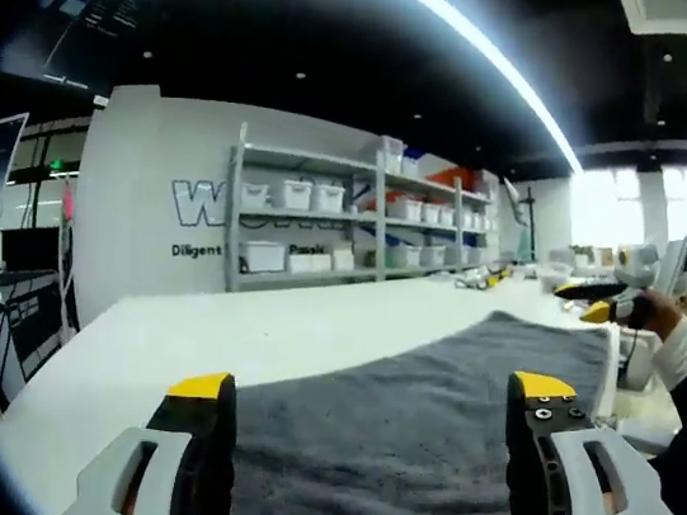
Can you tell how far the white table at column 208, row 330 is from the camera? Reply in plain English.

That's 0.56 m.

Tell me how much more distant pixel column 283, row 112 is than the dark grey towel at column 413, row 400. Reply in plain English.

It's 2.59 m deeper.

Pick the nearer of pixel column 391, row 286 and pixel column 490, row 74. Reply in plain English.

Pixel column 391, row 286 is closer.

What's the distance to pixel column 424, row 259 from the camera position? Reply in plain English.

About 3.52 m from the camera.

